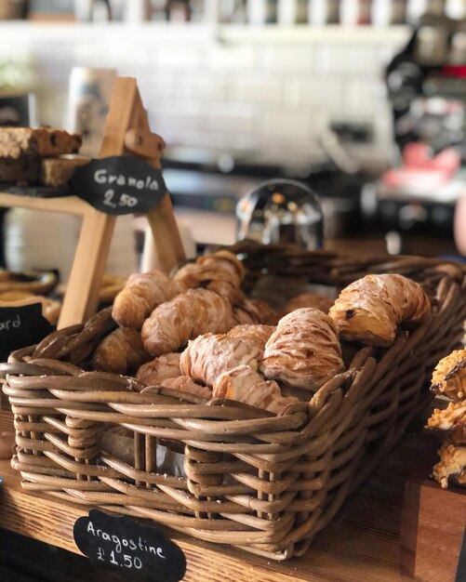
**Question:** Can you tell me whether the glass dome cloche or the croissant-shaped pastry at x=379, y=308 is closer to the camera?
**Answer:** croissant-shaped pastry

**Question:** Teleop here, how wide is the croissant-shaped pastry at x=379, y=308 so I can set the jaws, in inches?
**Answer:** 3.5

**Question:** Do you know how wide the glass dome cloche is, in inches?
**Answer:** 4.6

